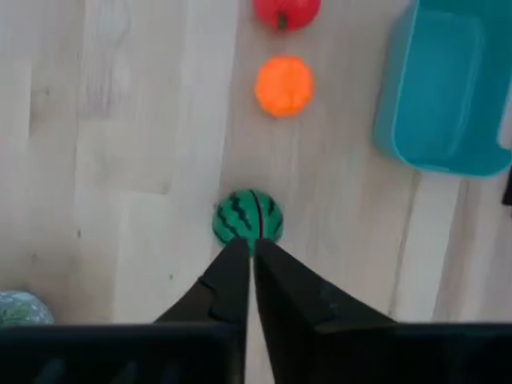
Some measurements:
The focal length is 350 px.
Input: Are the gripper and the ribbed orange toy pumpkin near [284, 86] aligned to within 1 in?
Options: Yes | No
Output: No
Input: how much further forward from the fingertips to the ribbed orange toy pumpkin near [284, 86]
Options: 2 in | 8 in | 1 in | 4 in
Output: 8 in
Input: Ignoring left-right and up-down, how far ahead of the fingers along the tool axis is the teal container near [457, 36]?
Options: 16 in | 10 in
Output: 10 in
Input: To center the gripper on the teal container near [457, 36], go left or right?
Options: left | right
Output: right
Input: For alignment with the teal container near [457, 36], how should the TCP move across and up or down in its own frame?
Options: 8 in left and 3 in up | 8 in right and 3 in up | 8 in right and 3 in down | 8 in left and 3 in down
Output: 8 in right and 3 in up
